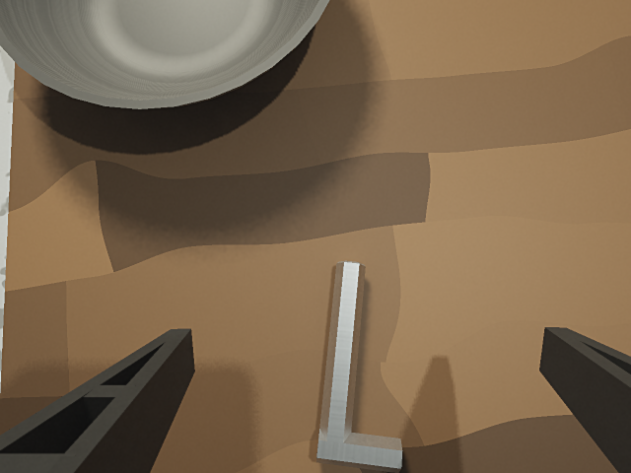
Question: Looking at this photo, what's the depth of pixel 175,37, in metres? Number only.
Answer: 0.165

Question: When you look at this picture and think about how far things are from the camera, which would you say is nearer, the hex key at pixel 344,382 or pixel 193,19?
Answer: hex key at pixel 344,382

Question: Report the depth value at pixel 395,141. Measure in metres. Number only.
Answer: 0.158

Question: What depth would a depth sensor at the camera report for pixel 210,259, in metres? Number only.
Answer: 0.150

Question: i need the depth for pixel 303,328
Measure in metres. Number only.
Answer: 0.144

Question: is pixel 533,417 closer than 0.25 meters to the camera
Reply YES or NO.
Answer: YES.

Question: What's the distance from my viewpoint to pixel 65,4, in metres? Number only.
Answer: 0.163

